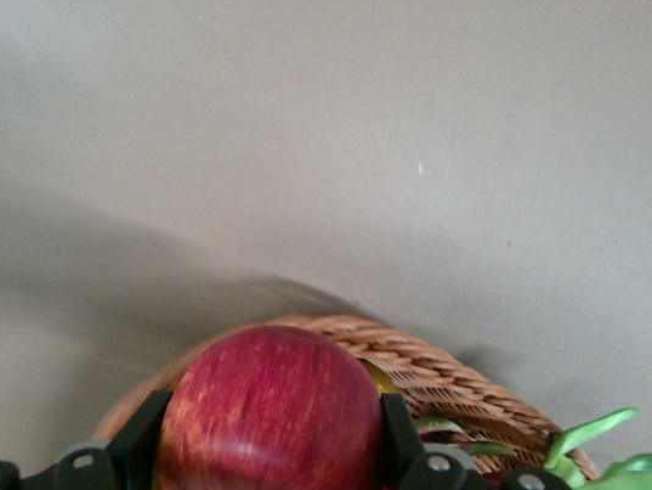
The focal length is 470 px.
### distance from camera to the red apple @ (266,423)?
The depth is 11.9 cm.

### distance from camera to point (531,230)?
The depth is 32.2 cm.

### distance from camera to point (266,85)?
The depth is 26.4 cm.

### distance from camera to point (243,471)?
The depth is 11.5 cm.

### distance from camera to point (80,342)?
The depth is 27.1 cm.

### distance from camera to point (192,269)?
The depth is 27.7 cm.

